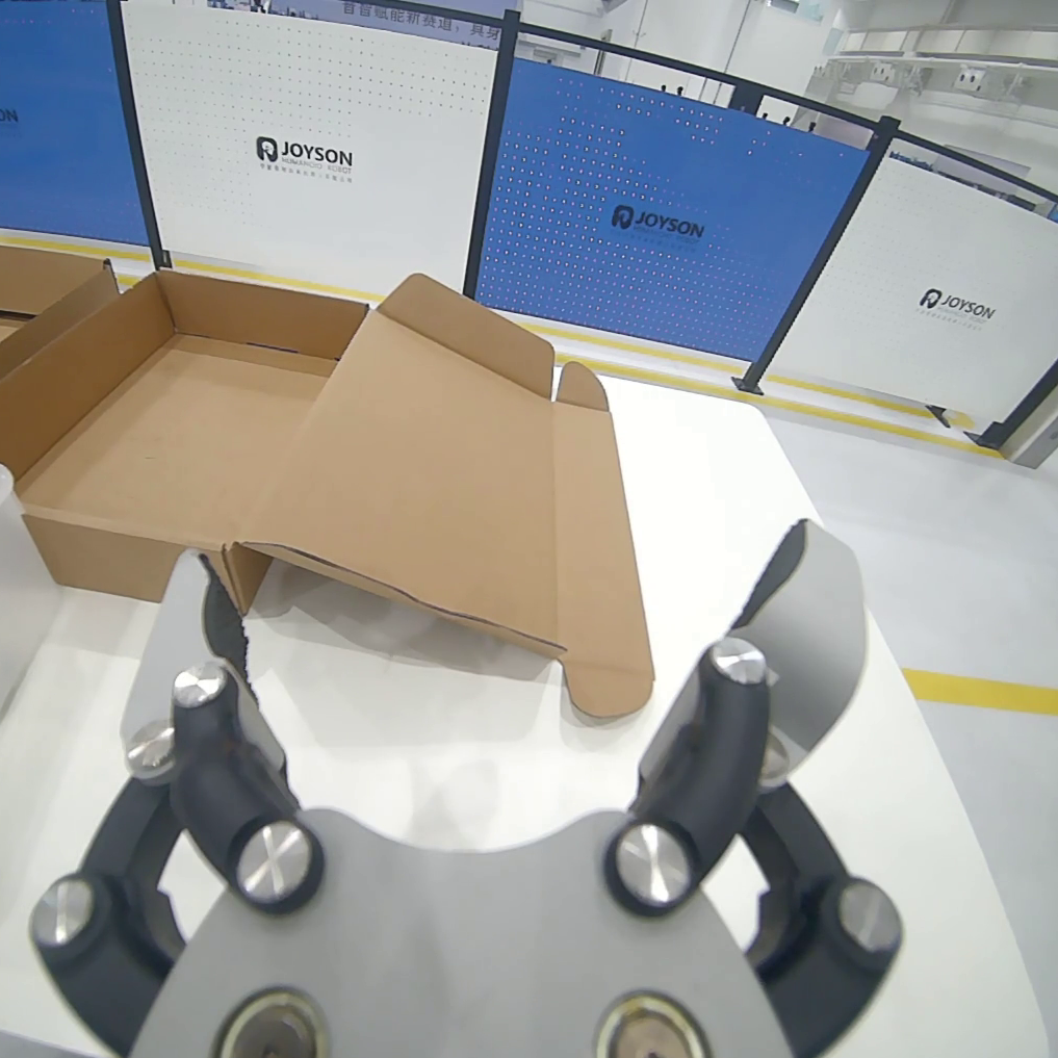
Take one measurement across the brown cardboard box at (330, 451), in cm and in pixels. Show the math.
Actual size: about 47.9 cm
Opposite edges: (13, 372), (627, 525)
Size in pixels = sqrt((627 - 13)^2 + (525 - 372)^2) = 633 px
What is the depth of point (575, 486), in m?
0.437
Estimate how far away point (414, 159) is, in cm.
200.8
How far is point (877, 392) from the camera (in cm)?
247.0
